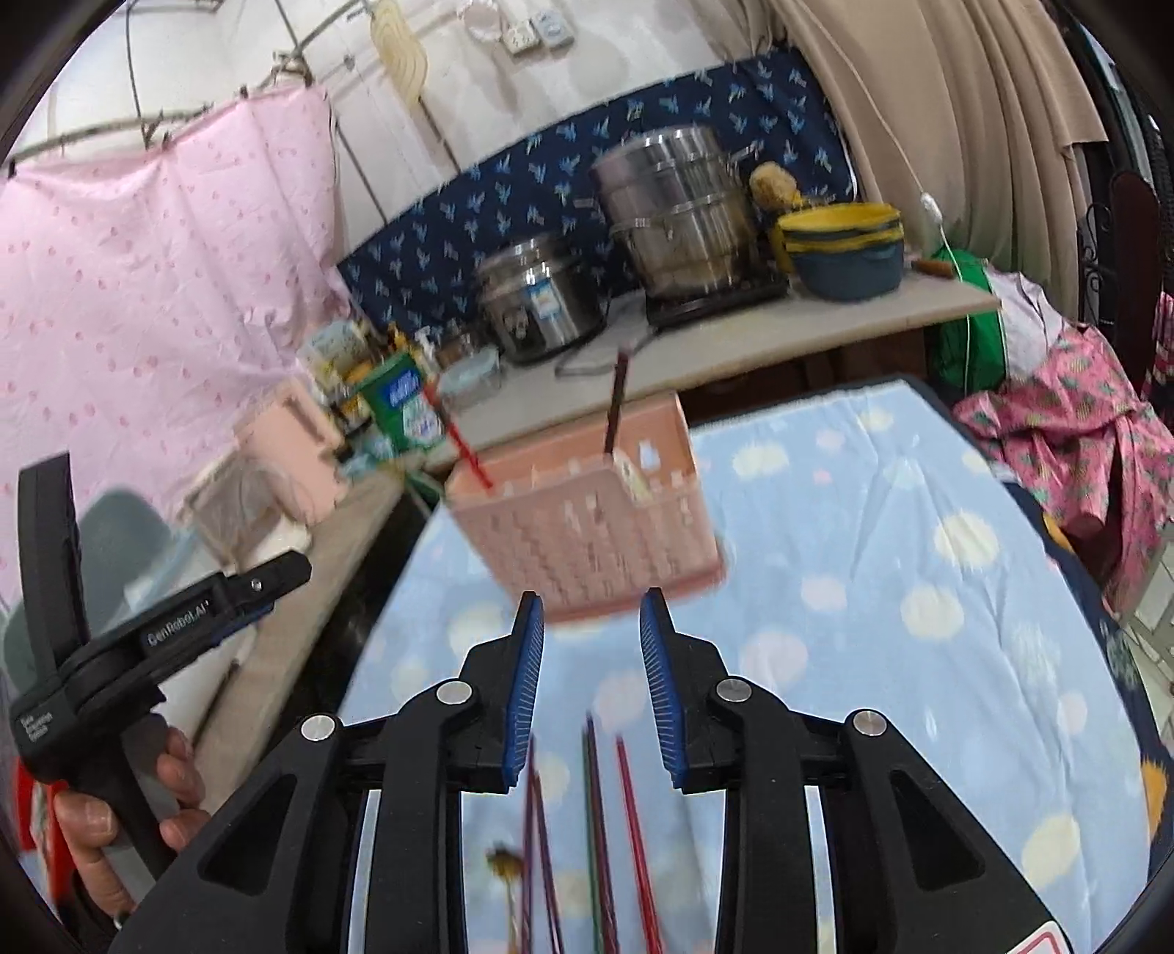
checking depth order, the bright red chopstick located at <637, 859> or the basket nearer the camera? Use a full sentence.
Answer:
In this photo, of the bright red chopstick located at <637, 859> and the basket, the one closer to the camera is the bright red chopstick.
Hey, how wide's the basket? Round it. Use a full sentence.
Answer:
For the basket, the width is 17 cm.
